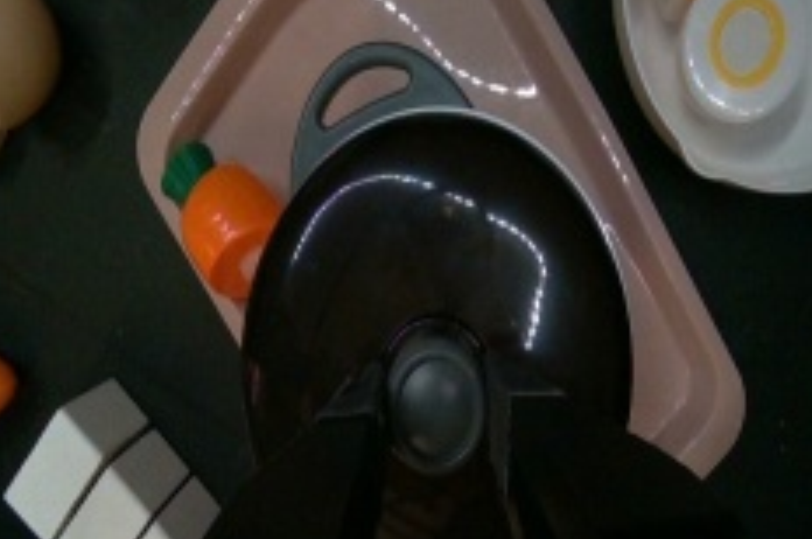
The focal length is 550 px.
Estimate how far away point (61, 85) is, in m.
0.235
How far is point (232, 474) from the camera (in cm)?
24.5
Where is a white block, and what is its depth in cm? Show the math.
Location: (85, 435)
Opposite edges: (44, 433), (96, 474)
Size in pixels = √((96 - 44)² + (474 - 433)²) = 66 px
True size ≈ 2.4 cm
Distance = focal length · true size / size in pixels = 550 · 2.4 / 66 = 20.0 cm
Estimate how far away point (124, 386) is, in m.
0.245
